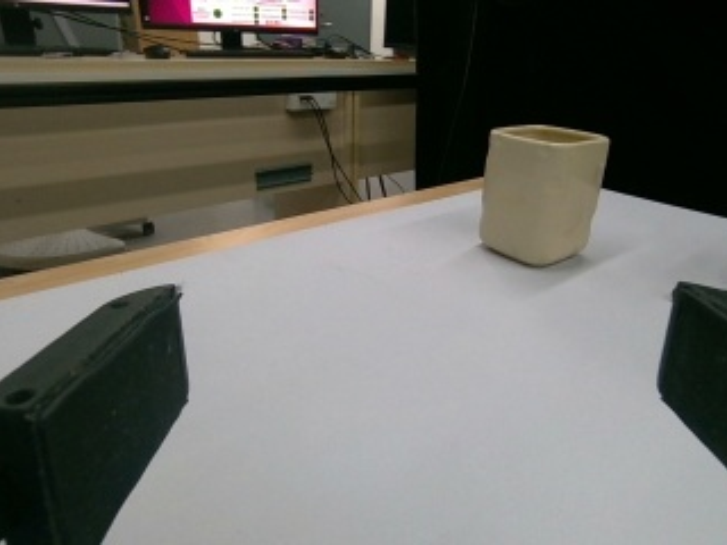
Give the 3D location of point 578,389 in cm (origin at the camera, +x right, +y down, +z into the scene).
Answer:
(12.3, 6.7, 27.9)

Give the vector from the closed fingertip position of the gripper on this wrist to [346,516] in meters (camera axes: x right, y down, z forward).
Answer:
(-0.018, 0.093, 0.089)

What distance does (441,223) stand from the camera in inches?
21.05

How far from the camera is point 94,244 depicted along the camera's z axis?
5.775 ft

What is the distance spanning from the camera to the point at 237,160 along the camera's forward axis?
60.22 inches

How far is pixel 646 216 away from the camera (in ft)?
1.858

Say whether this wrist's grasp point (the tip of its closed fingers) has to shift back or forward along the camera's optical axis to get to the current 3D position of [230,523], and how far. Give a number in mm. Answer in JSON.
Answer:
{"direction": "forward", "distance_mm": 85}

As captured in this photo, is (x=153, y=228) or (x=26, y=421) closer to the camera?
(x=26, y=421)

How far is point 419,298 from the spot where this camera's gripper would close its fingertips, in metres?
0.266

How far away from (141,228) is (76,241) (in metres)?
0.372

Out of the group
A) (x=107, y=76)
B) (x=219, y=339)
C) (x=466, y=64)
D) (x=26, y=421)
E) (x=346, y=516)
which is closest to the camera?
(x=26, y=421)

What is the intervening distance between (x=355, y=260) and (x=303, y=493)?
0.254 m

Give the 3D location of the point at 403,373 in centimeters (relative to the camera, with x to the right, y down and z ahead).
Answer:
(2.3, 5.9, 29.1)

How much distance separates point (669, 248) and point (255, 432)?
43.7 centimetres

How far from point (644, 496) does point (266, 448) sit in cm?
17.1

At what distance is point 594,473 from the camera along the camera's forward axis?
0.224 m

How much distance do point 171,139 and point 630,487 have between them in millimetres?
1425

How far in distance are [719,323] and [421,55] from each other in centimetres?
156.2

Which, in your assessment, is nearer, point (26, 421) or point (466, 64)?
point (26, 421)

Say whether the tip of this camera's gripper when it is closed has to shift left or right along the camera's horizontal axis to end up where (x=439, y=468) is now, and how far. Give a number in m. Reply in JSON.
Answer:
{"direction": "right", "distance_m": 0.024}

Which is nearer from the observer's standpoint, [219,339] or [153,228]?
[219,339]

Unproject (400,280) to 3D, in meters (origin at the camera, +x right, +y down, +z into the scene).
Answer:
(0.031, 0.006, 0.405)

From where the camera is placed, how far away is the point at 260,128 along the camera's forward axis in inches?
60.11

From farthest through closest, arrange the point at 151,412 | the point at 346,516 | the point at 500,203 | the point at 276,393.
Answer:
the point at 500,203
the point at 276,393
the point at 346,516
the point at 151,412

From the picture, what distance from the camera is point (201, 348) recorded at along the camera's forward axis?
31.2 cm

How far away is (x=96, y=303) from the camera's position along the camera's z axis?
0.360m

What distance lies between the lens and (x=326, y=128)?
164.5 centimetres
